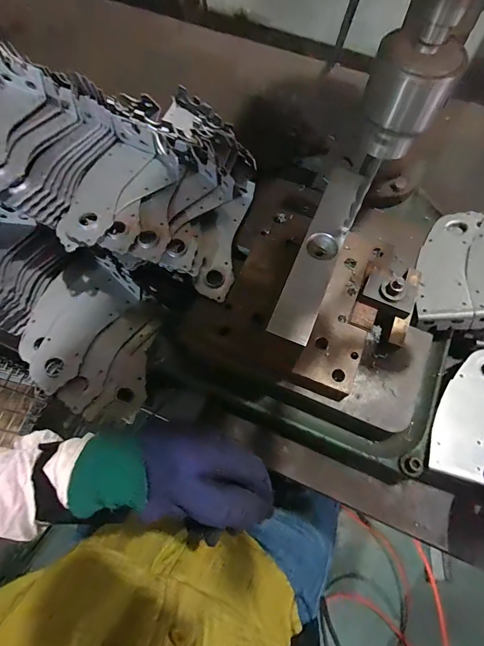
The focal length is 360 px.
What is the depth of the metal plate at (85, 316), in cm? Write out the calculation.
Opposite edges: (112, 276), (29, 377)
True size: about 17.5 cm
Size in pixels = sqrt((112 - 29)^2 + (377 - 276)^2) = 131 px
Distance = focal length * true size / size in pixels = 360 * 17.5 / 131 = 48.1 cm
